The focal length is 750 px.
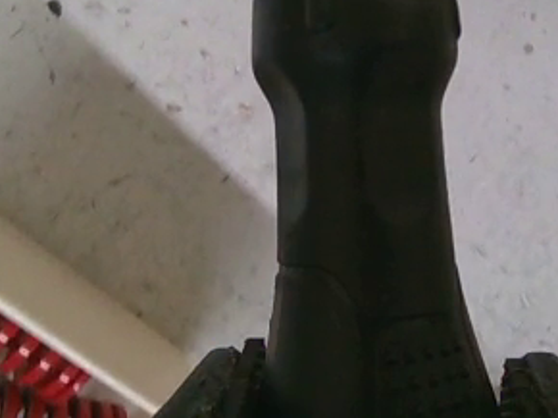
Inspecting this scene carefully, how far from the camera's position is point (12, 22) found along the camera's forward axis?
0.747 ft

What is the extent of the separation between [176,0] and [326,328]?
178 millimetres

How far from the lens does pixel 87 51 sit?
0.773ft

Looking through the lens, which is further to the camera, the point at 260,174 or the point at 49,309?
the point at 260,174

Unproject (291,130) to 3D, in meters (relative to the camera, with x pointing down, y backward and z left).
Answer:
(-0.009, -0.087, -0.002)

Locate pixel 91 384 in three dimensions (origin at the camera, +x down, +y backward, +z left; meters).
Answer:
(0.056, -0.262, 0.060)

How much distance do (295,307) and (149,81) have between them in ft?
0.57

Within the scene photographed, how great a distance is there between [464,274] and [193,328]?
11.0 centimetres

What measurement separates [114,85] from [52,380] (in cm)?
9.0

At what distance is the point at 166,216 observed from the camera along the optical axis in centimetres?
26.1

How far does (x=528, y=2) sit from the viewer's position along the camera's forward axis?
0.892ft

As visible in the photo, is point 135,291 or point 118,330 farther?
point 135,291

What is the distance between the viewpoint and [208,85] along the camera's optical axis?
0.819 feet

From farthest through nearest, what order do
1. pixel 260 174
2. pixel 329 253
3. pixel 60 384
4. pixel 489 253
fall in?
1. pixel 489 253
2. pixel 260 174
3. pixel 60 384
4. pixel 329 253

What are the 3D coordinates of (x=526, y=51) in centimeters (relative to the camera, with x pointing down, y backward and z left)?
(-6.1, -27.9, -9.6)

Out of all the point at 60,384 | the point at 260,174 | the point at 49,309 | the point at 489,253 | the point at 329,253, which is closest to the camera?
the point at 329,253

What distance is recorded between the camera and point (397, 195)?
0.272 feet

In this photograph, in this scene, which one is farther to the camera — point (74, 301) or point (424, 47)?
point (74, 301)

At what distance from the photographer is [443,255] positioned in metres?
0.09

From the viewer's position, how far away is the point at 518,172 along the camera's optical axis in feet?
0.97

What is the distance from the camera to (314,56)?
84 mm
